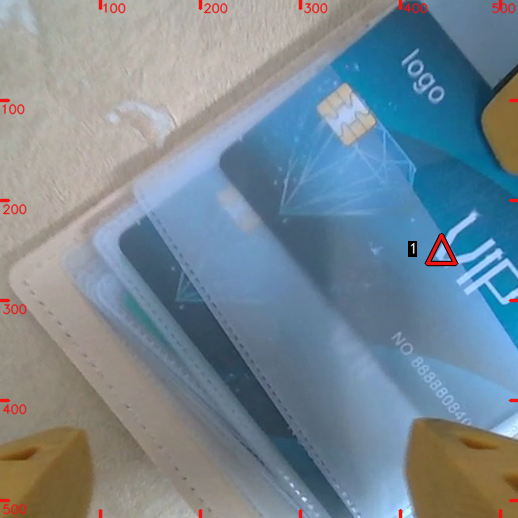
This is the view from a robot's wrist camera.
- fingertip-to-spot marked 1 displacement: Right by 4 cm; up by 3 cm; forward by 3 cm.
